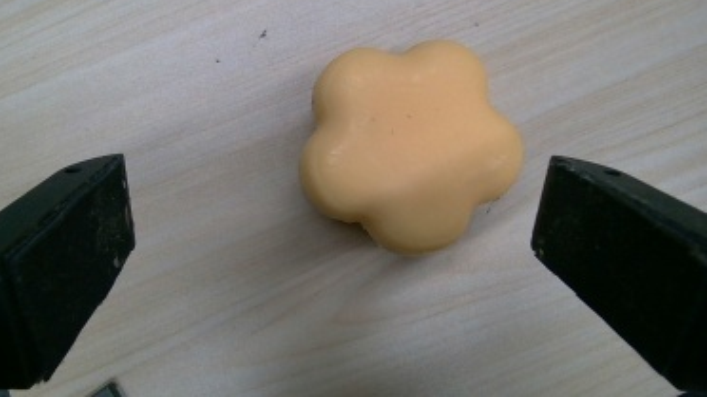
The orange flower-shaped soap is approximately 0.063 meters in width.
